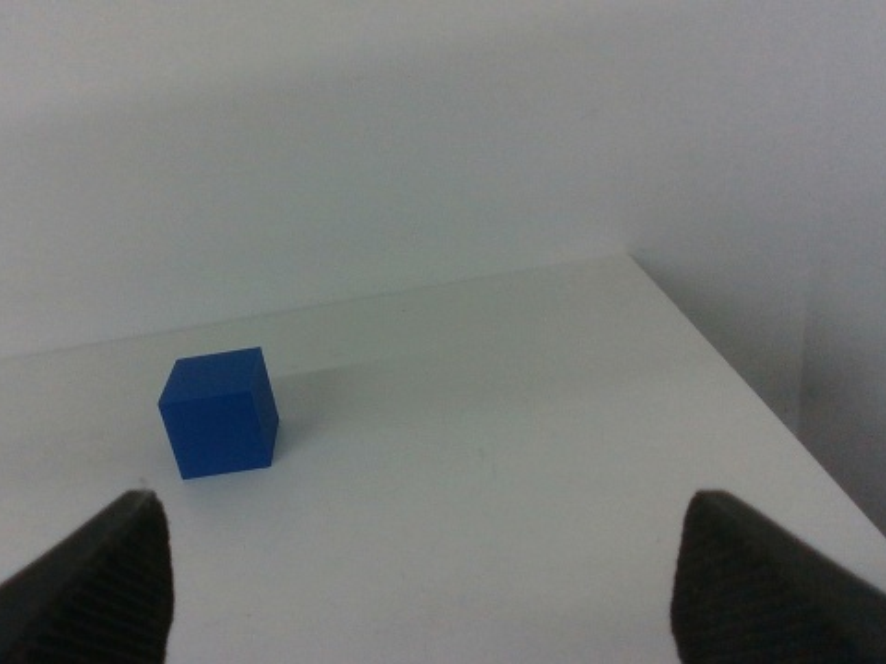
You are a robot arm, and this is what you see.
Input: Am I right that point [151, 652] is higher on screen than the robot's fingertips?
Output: No
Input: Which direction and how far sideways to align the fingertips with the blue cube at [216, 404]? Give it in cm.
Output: Left 9.4 cm
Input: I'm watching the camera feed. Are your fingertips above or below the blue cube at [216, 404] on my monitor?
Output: Below
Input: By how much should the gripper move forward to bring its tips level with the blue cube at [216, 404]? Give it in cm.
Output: 30.1 cm
